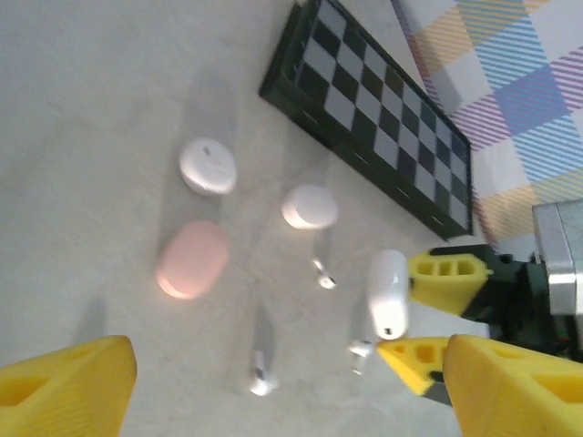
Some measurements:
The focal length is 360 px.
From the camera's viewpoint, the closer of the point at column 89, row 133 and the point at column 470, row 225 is the point at column 89, row 133.
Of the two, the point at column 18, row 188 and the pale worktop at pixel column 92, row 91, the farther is the pale worktop at pixel column 92, row 91.
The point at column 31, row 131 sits 236 mm from the camera.
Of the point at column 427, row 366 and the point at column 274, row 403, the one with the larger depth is the point at column 274, row 403.
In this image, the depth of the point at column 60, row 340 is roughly 215 mm.
